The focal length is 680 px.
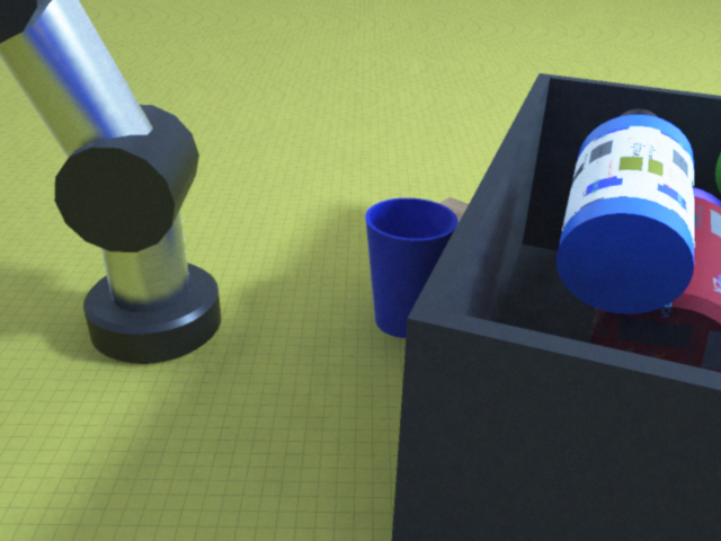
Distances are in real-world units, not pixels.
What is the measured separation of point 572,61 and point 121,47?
85.2 cm

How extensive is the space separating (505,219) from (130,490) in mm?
299

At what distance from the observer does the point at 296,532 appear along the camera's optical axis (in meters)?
0.394

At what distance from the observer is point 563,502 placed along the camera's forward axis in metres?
0.305

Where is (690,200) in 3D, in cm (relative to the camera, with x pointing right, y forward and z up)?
(18.1, 37.1, 3.9)

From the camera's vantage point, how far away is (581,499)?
11.83 inches

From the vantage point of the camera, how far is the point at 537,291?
60.9 cm

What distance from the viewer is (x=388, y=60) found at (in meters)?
1.266

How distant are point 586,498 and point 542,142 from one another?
396 mm

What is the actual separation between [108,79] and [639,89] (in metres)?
0.418

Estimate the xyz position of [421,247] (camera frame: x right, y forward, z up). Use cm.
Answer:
(4.5, 49.6, 1.7)

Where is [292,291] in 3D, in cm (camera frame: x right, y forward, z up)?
(-6.0, 60.6, -1.8)

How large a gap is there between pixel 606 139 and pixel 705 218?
0.097 meters

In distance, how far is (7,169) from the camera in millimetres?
812

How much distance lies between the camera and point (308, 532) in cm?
39.4

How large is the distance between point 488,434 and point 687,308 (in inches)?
6.12

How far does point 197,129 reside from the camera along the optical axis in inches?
37.00

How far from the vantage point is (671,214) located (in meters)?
0.345
